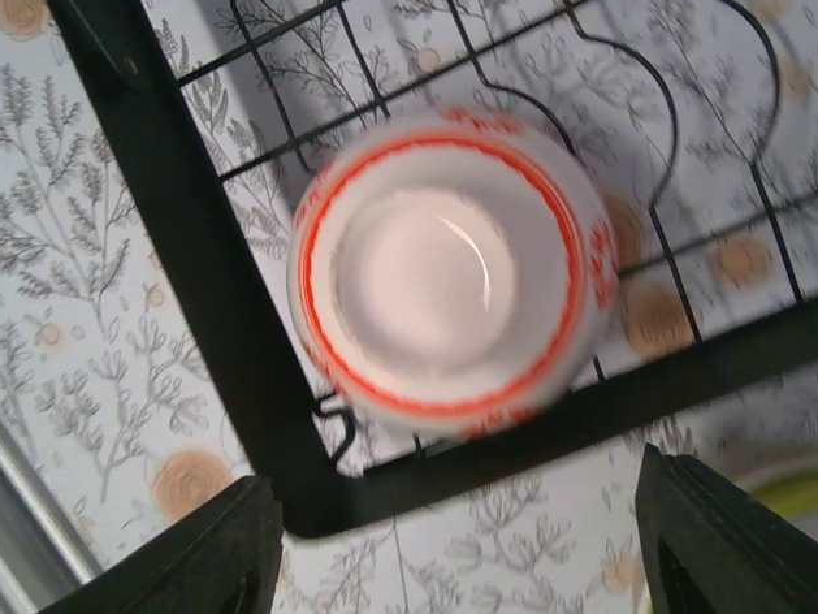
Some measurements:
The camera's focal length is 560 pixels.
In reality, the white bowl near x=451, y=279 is 0.096 meters wide.
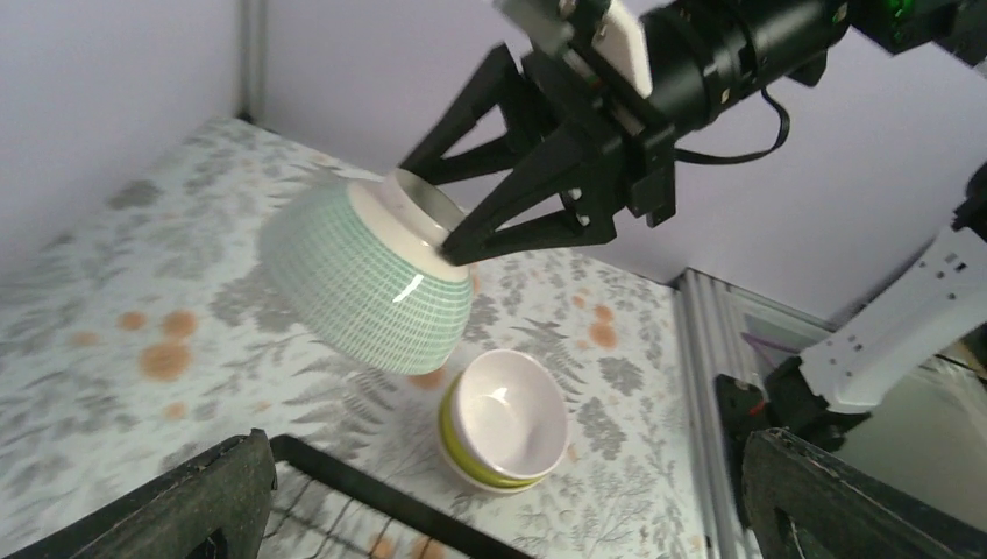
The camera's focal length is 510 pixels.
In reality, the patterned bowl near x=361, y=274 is 0.075 meters wide.
